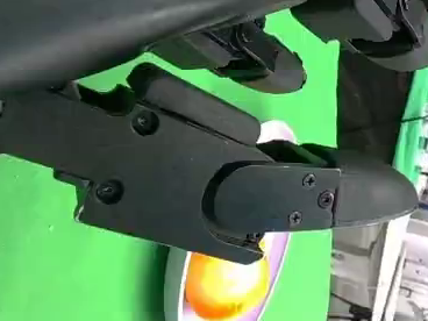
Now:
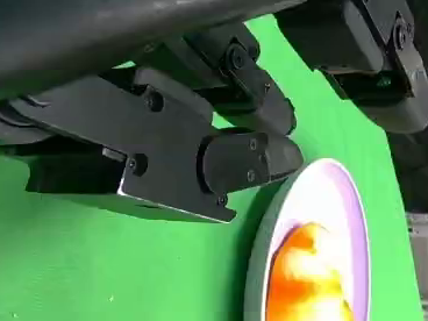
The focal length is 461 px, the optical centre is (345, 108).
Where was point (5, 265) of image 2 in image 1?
out of view
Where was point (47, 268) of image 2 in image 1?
out of view
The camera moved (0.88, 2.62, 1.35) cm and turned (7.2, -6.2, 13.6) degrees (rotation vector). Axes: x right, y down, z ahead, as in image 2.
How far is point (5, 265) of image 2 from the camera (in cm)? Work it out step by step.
Same point in image 1: out of view, so can't triangulate
Estimated depth ≈ 15.0 cm
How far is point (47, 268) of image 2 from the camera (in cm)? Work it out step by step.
Same point in image 1: out of view, so can't triangulate
Estimated depth ≈ 16.3 cm
